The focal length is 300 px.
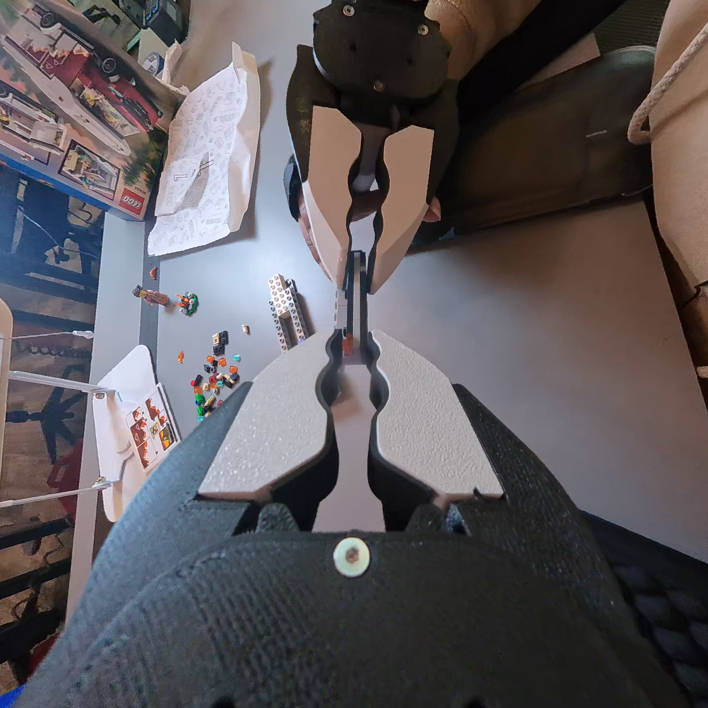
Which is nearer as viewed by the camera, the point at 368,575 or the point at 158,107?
the point at 368,575

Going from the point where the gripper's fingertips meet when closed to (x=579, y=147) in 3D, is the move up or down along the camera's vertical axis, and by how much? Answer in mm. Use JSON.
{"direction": "up", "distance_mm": 140}

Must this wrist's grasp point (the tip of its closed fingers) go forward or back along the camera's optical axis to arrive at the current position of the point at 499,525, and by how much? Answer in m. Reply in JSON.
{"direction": "back", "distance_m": 0.086}

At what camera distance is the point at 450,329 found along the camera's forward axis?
0.828ft

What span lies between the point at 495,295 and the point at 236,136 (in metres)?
0.389

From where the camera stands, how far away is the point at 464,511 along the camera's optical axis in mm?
61

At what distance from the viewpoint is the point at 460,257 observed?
0.844 feet

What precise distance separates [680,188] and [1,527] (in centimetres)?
252.2

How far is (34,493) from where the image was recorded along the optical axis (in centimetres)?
219.9

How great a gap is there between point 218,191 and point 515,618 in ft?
1.674

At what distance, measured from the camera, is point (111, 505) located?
1.429 feet

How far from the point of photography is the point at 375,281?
0.159 m

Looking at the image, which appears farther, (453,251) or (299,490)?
(453,251)

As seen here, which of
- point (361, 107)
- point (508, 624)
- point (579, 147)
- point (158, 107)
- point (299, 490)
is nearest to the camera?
point (508, 624)

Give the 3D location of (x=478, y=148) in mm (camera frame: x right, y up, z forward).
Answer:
(104, 172, 249)

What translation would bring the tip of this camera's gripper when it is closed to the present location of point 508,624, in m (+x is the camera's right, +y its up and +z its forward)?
(0.023, -0.048, -0.101)

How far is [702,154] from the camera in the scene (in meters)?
0.152

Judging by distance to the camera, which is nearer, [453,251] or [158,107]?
[453,251]

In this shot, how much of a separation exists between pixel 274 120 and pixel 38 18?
1.013ft

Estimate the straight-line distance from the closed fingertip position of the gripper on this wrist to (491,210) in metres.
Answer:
0.180

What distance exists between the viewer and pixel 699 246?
165 millimetres

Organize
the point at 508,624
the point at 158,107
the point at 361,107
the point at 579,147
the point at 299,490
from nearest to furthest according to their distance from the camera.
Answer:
the point at 508,624 → the point at 299,490 → the point at 361,107 → the point at 579,147 → the point at 158,107

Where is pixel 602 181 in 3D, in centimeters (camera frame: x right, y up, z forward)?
(17.3, 12.0, 20.7)

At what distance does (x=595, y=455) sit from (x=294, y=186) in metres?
0.256

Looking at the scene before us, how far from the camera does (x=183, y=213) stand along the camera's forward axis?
44.5 cm

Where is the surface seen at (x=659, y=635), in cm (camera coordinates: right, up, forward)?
(16.4, -15.1, 16.0)

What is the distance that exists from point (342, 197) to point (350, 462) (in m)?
0.220
